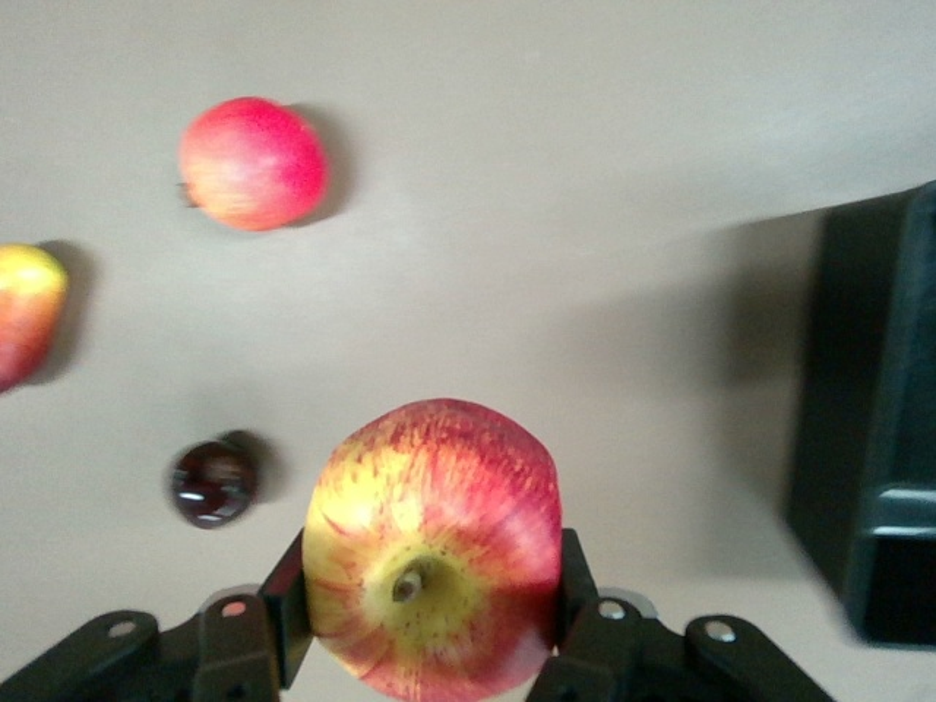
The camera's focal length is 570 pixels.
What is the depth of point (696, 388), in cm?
38.0
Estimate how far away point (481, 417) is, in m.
0.14
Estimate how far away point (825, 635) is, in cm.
41.4
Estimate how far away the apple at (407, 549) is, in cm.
13.1
